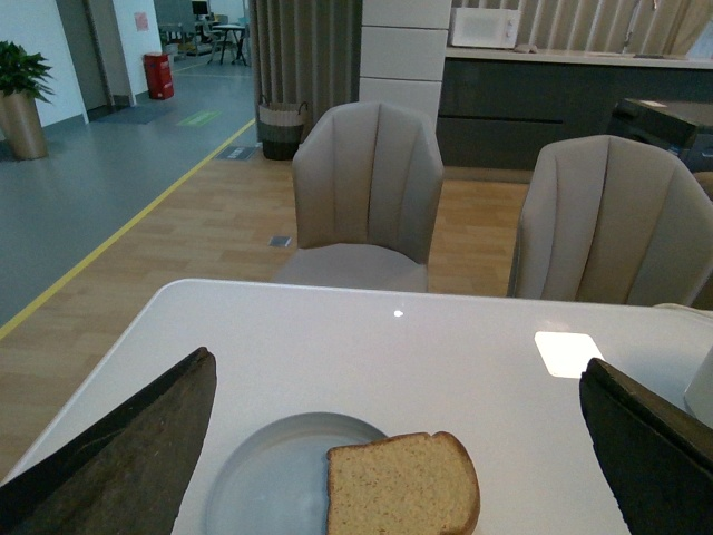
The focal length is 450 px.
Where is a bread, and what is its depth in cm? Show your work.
Location: (403, 486)
Opposite edges: (328, 483), (478, 483)
Size in pixels = 478 - 328 = 150 px
Real size ≈ 14.4 cm
Depth = focal length × real size / size in pixels = 450 × 14.4 / 150 = 43.2 cm
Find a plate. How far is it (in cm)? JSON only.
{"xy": [269, 479], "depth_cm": 45.7}
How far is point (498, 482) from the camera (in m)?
0.462
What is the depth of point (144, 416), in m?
0.074
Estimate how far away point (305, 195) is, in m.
1.236
